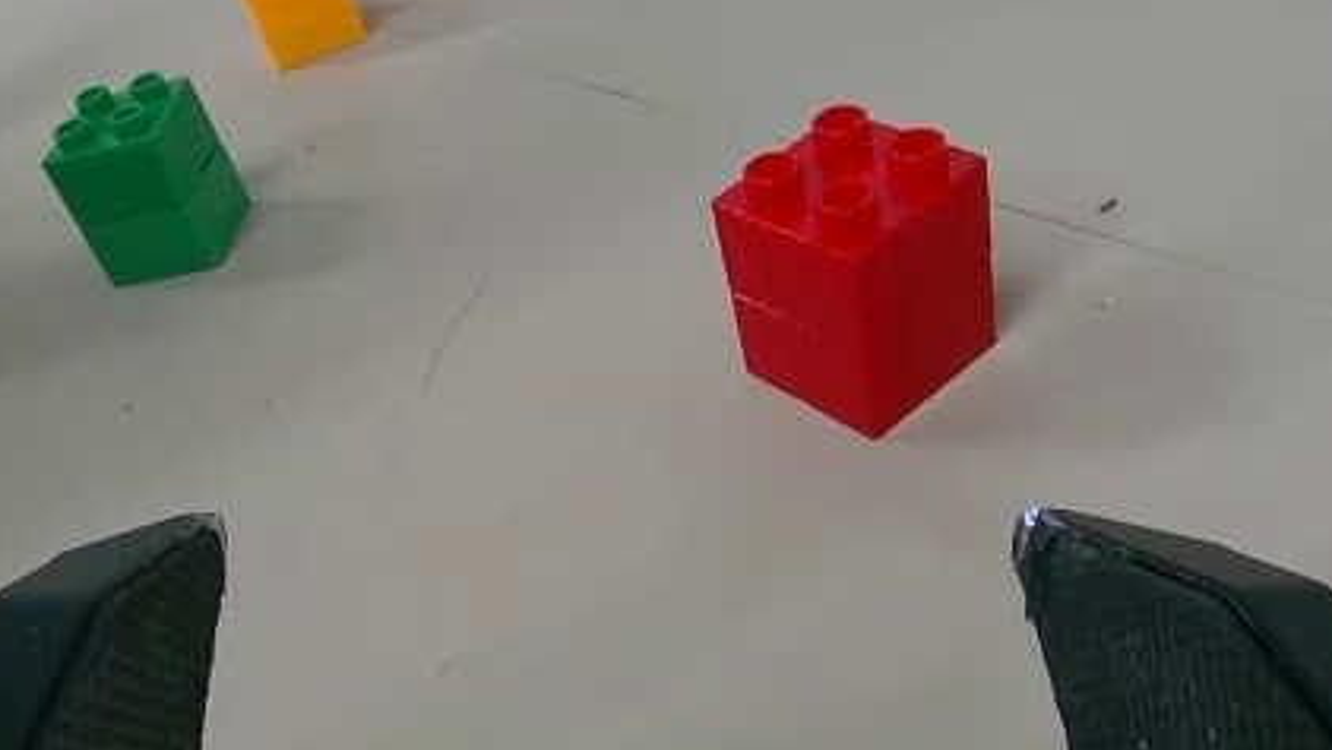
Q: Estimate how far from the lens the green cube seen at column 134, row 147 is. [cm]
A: 28.2 centimetres
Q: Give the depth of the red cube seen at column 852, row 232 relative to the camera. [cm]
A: 17.9 centimetres
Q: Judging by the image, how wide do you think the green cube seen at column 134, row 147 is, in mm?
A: 28 millimetres
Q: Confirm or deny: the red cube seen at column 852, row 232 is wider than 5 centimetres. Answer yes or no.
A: no
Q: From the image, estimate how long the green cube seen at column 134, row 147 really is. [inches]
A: 1.6 inches
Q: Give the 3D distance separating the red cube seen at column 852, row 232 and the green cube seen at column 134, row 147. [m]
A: 0.172 metres
